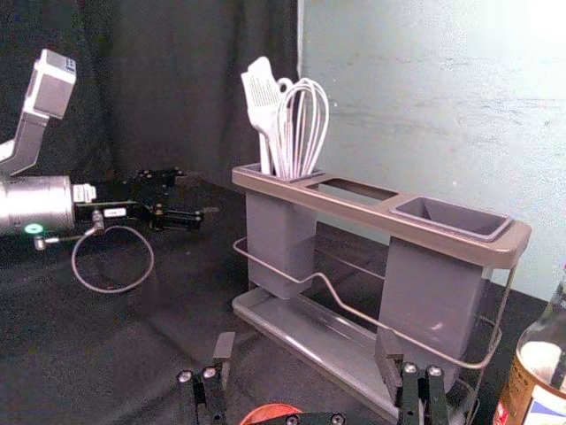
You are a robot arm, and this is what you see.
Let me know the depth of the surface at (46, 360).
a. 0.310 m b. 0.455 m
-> a.
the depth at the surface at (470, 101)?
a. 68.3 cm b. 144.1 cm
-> a.
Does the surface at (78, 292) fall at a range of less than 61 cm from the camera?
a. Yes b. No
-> a.
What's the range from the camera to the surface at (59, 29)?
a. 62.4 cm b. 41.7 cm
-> a.
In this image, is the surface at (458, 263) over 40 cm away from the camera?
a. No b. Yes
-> a.
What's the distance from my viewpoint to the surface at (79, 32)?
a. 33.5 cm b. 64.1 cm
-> b.
